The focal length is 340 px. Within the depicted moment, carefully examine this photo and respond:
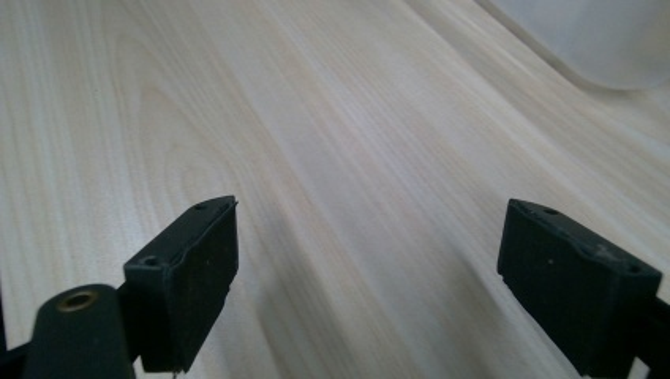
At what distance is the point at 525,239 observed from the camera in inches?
2.86

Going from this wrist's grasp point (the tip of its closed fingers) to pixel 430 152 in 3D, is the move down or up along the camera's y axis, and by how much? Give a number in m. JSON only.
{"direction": "up", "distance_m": 0.021}

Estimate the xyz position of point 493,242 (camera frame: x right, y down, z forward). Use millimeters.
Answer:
(54, 18, 116)

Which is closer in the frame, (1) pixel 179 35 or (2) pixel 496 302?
(2) pixel 496 302

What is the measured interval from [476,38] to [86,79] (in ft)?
0.608

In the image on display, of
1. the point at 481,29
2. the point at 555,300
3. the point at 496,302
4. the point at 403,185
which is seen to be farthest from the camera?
the point at 481,29

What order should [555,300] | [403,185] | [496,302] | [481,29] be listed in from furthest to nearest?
[481,29] > [403,185] > [496,302] > [555,300]

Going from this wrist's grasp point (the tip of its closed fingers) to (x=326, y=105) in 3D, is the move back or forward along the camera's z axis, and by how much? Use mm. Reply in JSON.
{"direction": "forward", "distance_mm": 35}

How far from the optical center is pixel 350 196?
0.127 metres

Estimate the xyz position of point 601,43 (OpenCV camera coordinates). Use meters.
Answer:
(0.099, -0.054, 0.127)

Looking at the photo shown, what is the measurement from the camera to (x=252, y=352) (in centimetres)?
10.5

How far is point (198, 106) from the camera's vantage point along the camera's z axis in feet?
0.493

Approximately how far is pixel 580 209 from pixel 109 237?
6.66 inches

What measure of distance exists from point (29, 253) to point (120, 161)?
44mm

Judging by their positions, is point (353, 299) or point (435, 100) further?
point (435, 100)

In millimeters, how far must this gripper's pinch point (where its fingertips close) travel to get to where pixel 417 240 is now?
23

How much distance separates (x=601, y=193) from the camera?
0.123 metres

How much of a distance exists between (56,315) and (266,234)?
70 mm

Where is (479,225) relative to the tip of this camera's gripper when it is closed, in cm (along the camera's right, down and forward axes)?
(4.2, 0.6, 0.7)

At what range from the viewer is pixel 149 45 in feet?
0.558

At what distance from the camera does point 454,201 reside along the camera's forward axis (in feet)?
0.407

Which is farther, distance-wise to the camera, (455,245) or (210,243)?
(455,245)

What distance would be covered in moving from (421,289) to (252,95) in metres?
0.106

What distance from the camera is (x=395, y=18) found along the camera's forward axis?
17.0 cm

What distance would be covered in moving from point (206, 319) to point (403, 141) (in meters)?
0.096

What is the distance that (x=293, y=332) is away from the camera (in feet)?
0.350

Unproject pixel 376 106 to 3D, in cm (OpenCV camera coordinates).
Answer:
(1.8, -3.5, 14.5)
